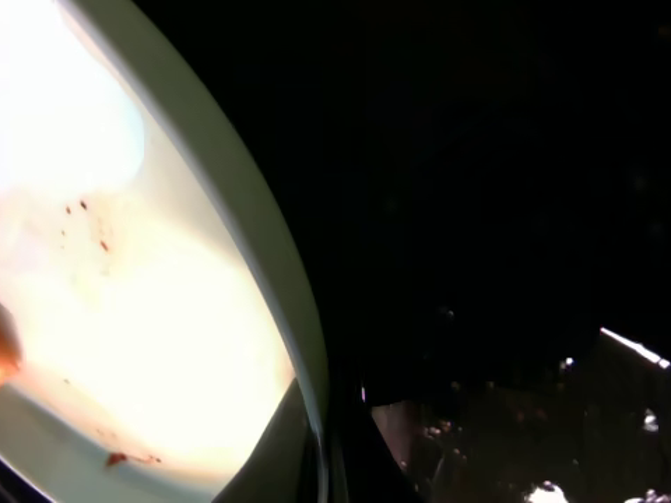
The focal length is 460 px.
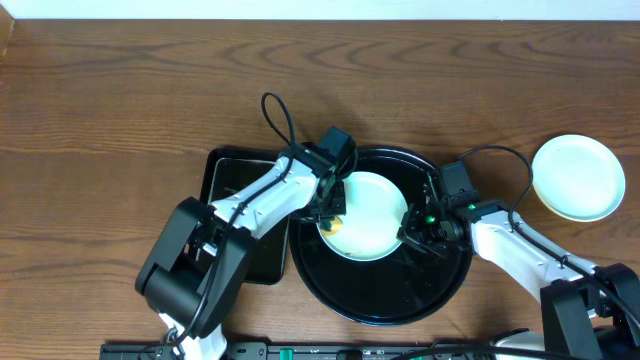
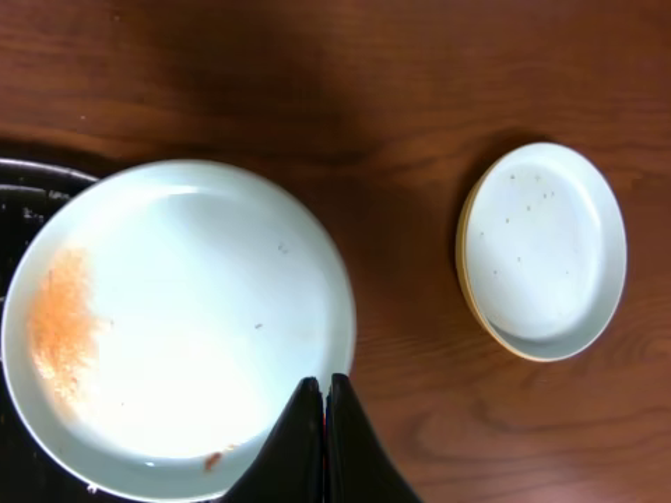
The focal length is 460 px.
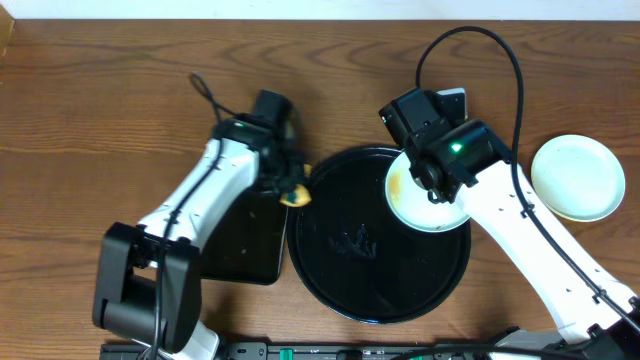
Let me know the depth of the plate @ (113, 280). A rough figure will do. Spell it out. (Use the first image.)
twelve centimetres
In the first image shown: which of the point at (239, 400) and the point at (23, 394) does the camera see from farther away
the point at (23, 394)
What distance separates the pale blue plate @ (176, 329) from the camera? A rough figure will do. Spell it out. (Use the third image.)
twenty-six centimetres
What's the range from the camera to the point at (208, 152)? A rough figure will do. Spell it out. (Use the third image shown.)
thirty centimetres
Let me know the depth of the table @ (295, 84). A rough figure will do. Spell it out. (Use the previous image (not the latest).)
thirty-three centimetres
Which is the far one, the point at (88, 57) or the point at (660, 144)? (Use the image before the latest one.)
the point at (660, 144)
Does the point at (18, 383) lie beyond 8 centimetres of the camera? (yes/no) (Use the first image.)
yes
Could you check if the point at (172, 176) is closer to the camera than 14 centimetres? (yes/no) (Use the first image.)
yes
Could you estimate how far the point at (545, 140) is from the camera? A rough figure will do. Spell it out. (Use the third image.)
forty-three centimetres
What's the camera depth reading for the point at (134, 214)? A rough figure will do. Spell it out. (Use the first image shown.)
ten centimetres
